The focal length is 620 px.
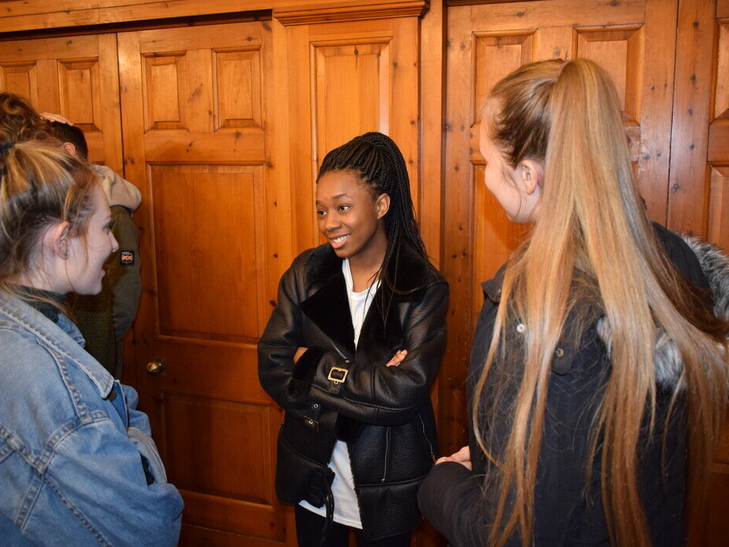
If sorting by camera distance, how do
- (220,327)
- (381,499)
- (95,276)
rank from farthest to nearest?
1. (220,327)
2. (381,499)
3. (95,276)

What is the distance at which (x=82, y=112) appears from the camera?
8.57 ft

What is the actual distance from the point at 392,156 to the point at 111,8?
1413mm

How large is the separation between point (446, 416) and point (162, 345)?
1228mm

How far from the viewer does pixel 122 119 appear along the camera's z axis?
255 centimetres

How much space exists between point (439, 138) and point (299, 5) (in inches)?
26.2

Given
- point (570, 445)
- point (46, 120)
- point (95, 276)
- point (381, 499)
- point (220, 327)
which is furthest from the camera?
point (220, 327)

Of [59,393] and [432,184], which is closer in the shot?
[59,393]

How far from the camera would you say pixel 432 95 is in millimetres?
2093

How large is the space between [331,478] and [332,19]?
4.84 ft

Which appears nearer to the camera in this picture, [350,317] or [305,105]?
[350,317]

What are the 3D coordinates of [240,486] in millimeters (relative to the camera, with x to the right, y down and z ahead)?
(-518, 892, 2611)

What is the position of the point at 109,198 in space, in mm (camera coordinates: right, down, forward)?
(-891, -263, 2176)

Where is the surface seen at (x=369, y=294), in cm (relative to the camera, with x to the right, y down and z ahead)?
(2, 6, 172)

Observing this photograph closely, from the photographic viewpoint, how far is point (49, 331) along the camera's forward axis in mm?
1018

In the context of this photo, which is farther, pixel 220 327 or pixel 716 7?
pixel 220 327

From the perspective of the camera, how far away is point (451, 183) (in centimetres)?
218

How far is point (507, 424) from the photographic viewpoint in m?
0.95

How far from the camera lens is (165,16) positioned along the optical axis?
235cm

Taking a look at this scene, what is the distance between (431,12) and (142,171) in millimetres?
1311

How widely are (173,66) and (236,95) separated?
0.99ft

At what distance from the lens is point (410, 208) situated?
179 cm

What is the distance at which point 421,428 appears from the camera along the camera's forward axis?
5.54 feet
